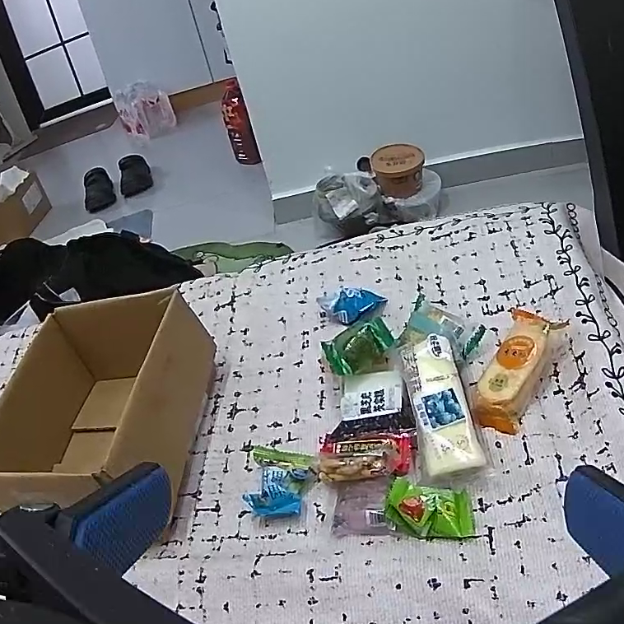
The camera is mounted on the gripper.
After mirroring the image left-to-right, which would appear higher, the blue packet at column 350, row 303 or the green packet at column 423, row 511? The blue packet
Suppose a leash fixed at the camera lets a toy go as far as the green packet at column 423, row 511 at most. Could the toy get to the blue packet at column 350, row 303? No
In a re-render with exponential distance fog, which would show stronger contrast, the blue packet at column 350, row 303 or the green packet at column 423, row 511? The green packet
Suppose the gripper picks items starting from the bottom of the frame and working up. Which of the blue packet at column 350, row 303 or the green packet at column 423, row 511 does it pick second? The blue packet
